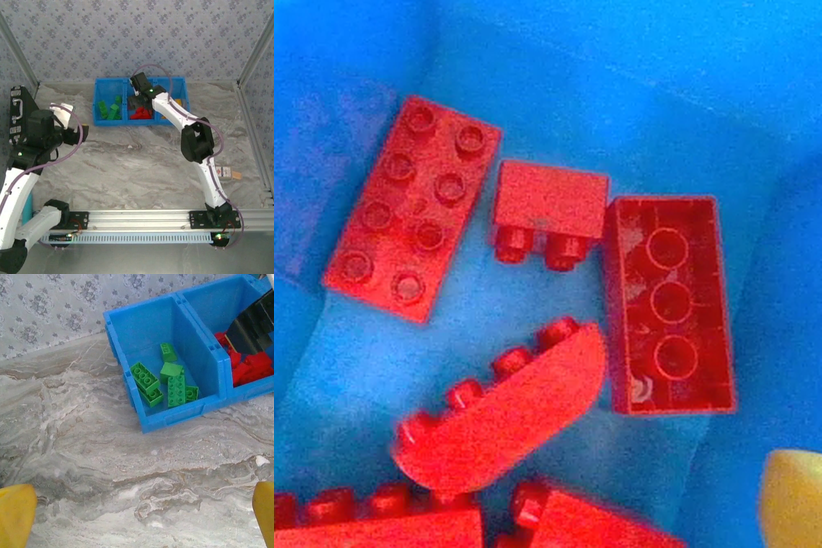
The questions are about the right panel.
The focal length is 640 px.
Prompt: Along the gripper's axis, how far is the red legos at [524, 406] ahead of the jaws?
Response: Estimated 6 centimetres.

